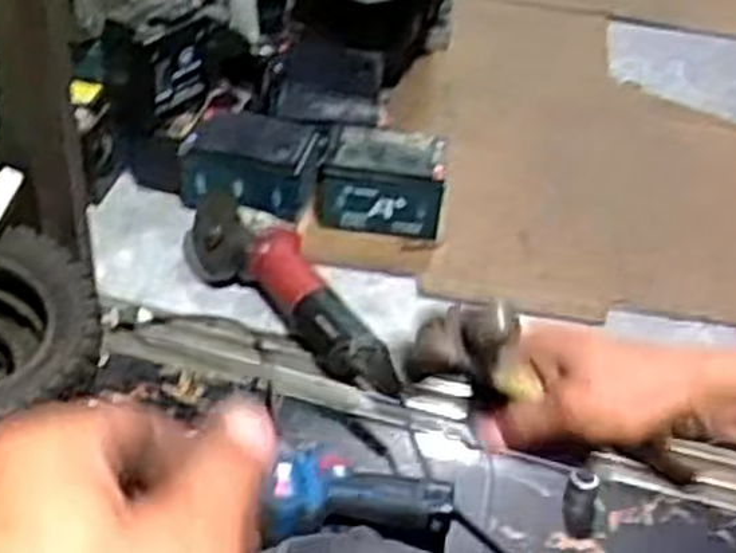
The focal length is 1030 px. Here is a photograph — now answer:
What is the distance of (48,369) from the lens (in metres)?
0.887

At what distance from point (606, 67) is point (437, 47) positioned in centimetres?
29.5

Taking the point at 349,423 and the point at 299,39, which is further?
the point at 299,39

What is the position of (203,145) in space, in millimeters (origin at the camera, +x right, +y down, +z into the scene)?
(-201, -159, 1260)

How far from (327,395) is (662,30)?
110.4 centimetres

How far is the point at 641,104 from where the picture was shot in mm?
1641

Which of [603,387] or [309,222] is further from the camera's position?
[309,222]

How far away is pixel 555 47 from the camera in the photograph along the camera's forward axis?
1.756 metres

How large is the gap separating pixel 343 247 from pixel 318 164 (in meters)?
0.108

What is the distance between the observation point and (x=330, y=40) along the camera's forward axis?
5.046 feet

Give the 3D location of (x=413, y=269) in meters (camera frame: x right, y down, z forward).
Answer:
(0.056, -0.009, 1.269)

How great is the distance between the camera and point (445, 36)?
5.495ft

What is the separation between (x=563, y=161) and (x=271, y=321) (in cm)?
55.8

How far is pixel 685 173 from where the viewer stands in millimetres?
1482

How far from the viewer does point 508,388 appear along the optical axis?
61.4cm

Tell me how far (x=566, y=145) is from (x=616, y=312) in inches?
14.96

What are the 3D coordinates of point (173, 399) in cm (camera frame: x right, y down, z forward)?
(-20.0, 12.6, 106.5)

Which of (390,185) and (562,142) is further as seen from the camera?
(562,142)

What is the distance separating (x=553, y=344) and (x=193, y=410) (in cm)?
53.6

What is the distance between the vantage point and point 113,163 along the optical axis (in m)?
1.312

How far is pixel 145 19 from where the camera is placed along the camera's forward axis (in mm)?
1218

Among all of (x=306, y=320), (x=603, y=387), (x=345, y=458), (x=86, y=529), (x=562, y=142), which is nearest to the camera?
(x=86, y=529)

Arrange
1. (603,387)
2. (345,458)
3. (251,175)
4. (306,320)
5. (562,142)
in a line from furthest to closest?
(562,142)
(251,175)
(306,320)
(345,458)
(603,387)
